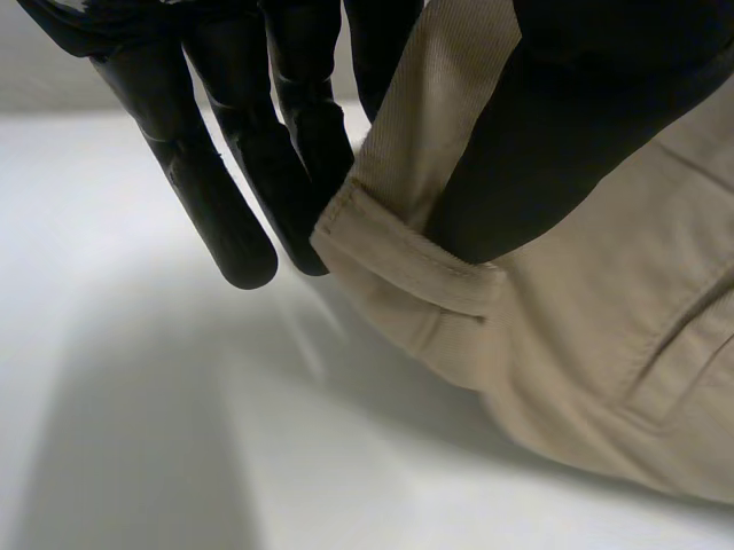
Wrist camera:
measured depth of the surface at [43, 83] (cm) = 48
the surface at [18, 136] range from camera (cm) = 42
the surface at [57, 59] distance from viewpoint (cm) = 47
